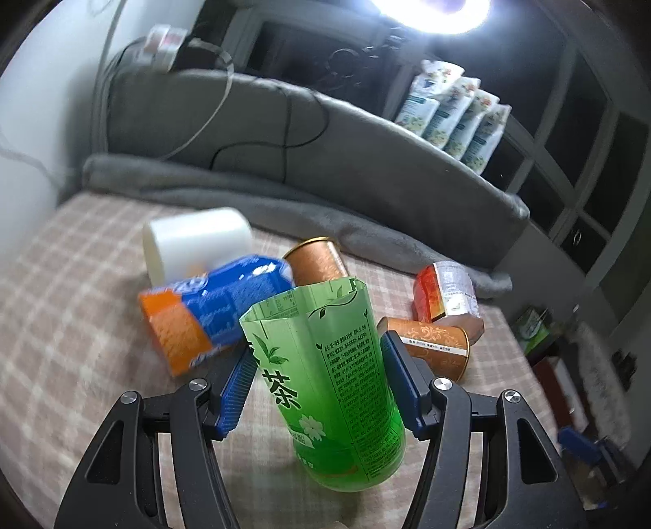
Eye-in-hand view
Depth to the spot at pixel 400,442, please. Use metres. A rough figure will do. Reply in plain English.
From the lens, the spot at pixel 400,442 is about 0.10 m away.
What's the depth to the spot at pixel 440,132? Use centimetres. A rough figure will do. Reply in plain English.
The spot at pixel 440,132 appears at a camera distance of 45 cm.
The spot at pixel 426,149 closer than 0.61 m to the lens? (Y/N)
Y.
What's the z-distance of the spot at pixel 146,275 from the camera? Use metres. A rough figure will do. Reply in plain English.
The distance between the lens and the spot at pixel 146,275 is 0.21 m.
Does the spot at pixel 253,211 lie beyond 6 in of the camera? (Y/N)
Y.
